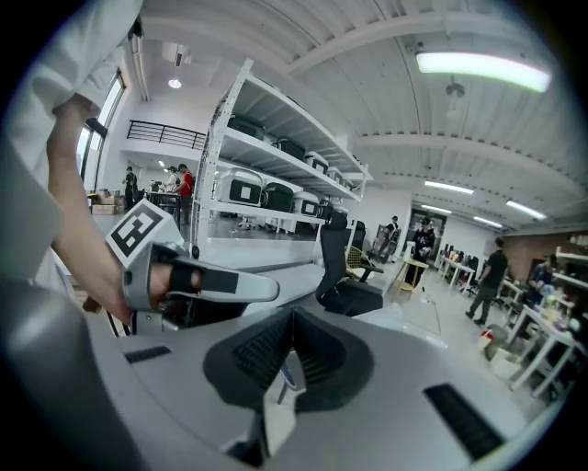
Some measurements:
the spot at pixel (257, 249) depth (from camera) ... 127.7 centimeters
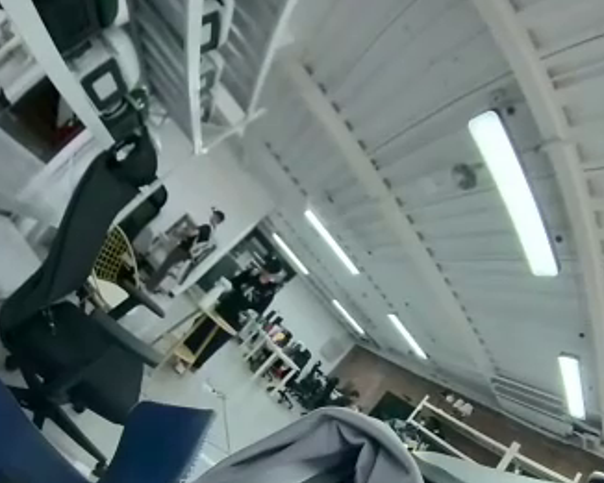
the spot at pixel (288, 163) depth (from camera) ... 469.1 centimeters
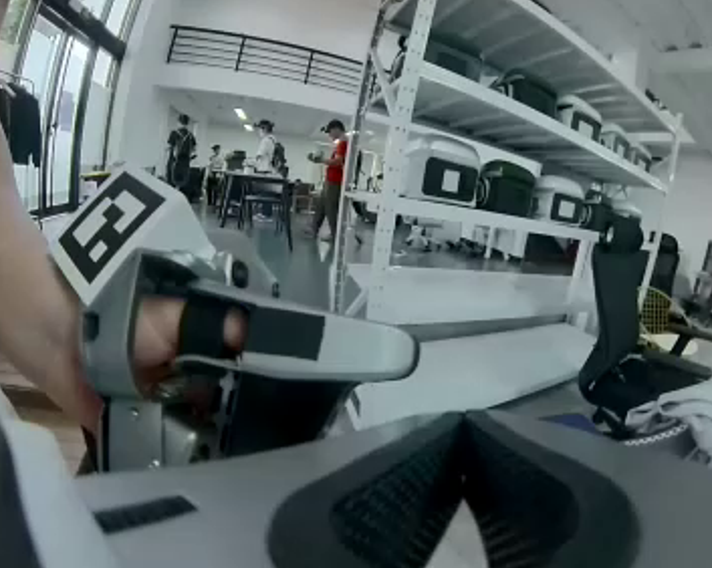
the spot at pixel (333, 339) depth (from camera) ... 13.4 centimeters
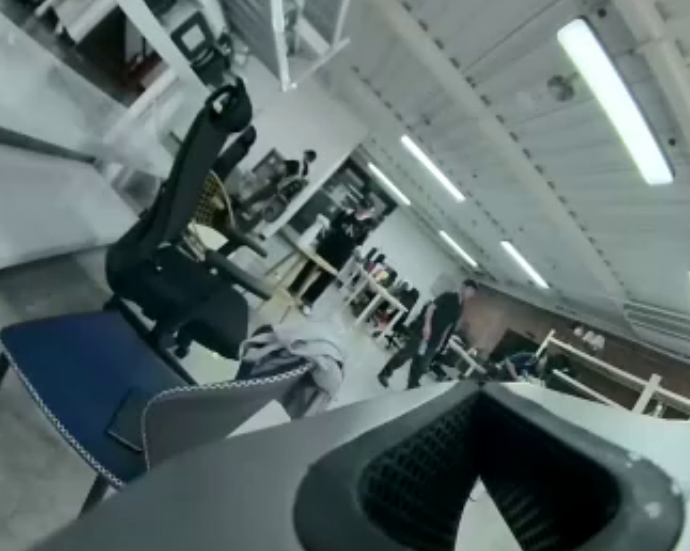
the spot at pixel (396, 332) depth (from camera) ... 510.1 centimeters
